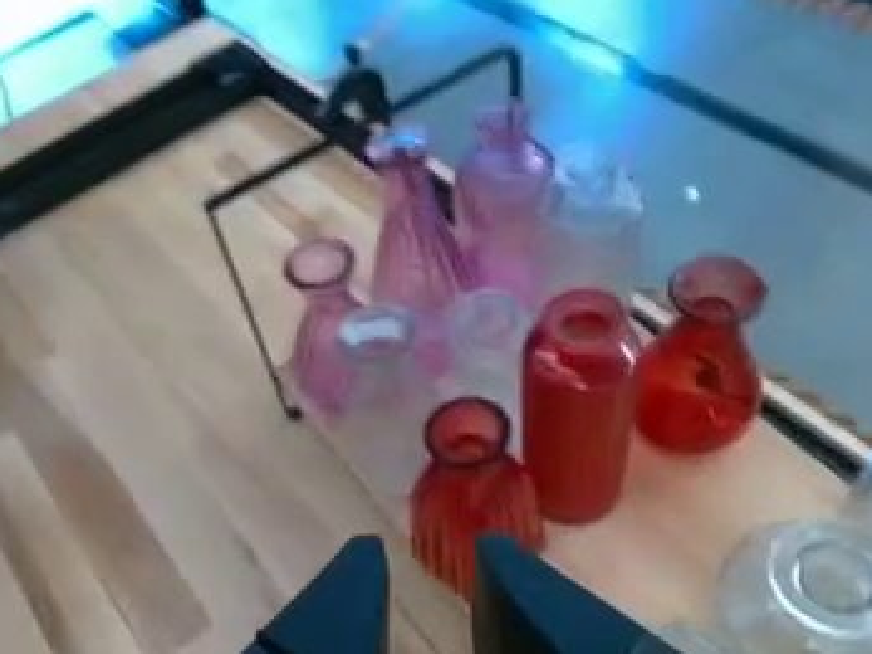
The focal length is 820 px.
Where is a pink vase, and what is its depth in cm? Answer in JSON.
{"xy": [420, 262], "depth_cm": 44.6}
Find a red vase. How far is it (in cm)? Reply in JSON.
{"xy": [699, 368], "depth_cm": 40.7}
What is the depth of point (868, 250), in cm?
165.8
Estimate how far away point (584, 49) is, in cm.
226.6
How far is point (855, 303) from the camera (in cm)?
158.8
